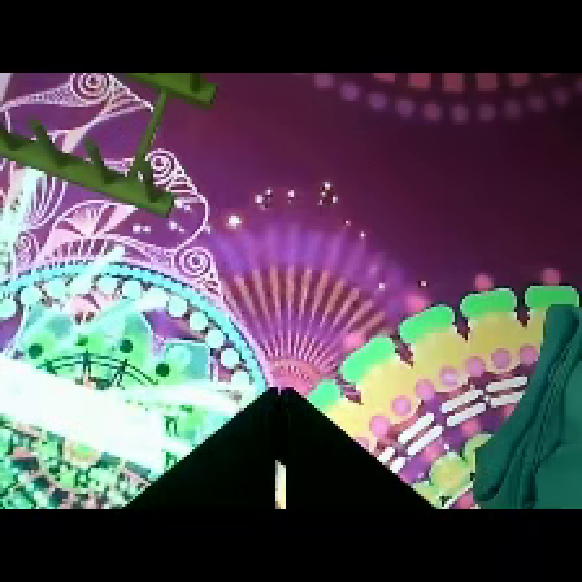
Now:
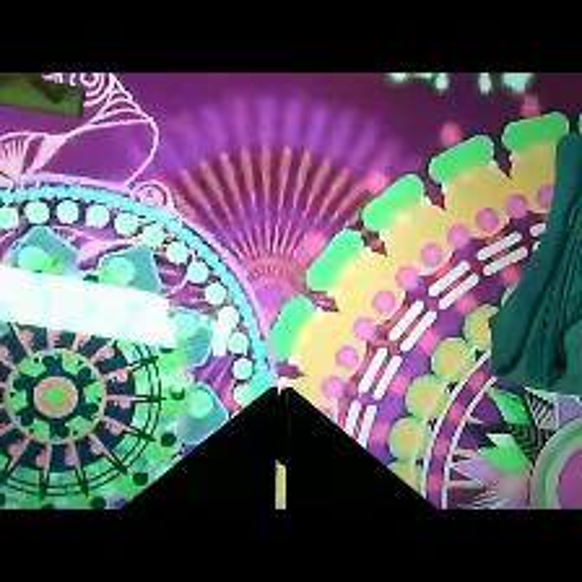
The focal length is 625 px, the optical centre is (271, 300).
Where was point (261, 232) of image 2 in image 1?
[291, 338]
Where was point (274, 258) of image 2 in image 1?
[298, 362]
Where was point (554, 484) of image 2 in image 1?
out of view
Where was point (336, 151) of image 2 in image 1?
[364, 285]
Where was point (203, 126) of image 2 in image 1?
[260, 243]
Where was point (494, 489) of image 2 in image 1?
out of view
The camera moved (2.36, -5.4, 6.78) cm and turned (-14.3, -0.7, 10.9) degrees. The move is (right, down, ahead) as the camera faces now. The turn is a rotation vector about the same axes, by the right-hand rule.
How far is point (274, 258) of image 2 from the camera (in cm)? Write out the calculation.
Match in image 1: (298, 362)
Lens distortion: small
Corrected for the turn = (298, 362) rotated by (14.3, 0.7, -10.9) degrees = (302, 199)
Shift in y = 199 - 258 = -59 px
Pixels from centre = 199 - 300 = -101 px
Depth = (focal length * move down - pixels from centre * move ahead) / shift = (625 * (-5.4) - (-101) * 6.78) / (-59) = (-3375 - (-684.78)) / (-59) = -2690.22 / (-59) = 45.6 cm
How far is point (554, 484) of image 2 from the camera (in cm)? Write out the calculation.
Match in image 1: out of view, so can't triangulate
Depth ≈ 51.0 cm
